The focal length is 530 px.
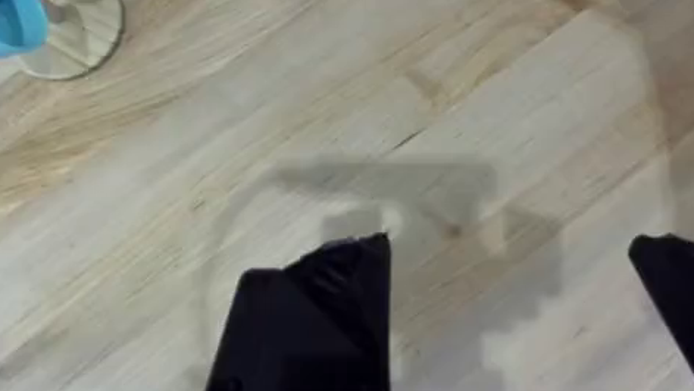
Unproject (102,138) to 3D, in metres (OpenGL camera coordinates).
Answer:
(-0.195, 0.045, -0.447)

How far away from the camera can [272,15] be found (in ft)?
1.49

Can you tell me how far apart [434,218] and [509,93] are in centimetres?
12.3

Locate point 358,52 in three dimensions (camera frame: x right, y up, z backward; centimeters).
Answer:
(1.0, 11.9, -44.8)

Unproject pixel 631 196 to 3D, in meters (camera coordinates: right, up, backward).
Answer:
(0.237, 0.000, -0.429)

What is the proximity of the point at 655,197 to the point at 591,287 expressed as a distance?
0.305 ft

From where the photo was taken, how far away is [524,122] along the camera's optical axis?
43.8cm

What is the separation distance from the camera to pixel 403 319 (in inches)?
16.75

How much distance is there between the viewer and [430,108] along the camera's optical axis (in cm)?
44.1

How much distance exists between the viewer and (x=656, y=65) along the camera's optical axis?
43.9 cm

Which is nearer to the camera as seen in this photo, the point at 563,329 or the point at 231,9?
the point at 563,329

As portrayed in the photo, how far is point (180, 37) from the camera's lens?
0.45 m

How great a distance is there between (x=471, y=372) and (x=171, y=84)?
1.102 ft

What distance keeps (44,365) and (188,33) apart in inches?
11.22

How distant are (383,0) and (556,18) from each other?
148 mm

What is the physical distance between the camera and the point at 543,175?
43.3 cm

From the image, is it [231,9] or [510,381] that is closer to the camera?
[510,381]

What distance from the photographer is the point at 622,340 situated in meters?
0.42

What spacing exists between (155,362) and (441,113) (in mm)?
302

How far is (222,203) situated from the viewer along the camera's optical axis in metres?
0.44
